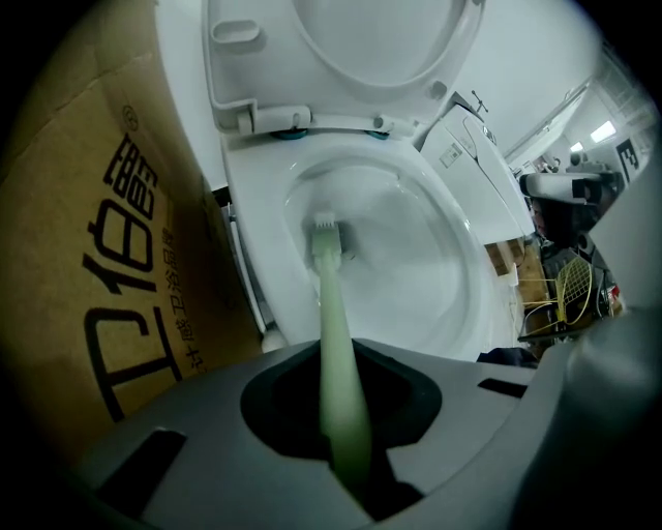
From the lens, the bowl @ <424, 268> is about 29 cm away.
Of pixel <410, 179> and pixel <393, 195>, the one farther from the camera is pixel <393, 195>.
Pixel <444, 244> lies at roughly 27 cm from the camera.
The distance between the lens and pixel <416, 246> is 31 cm.
Along the camera's viewing axis, pixel <205, 154> is 30 cm out.
Looking through the camera, pixel <444, 148> is about 49 cm away.
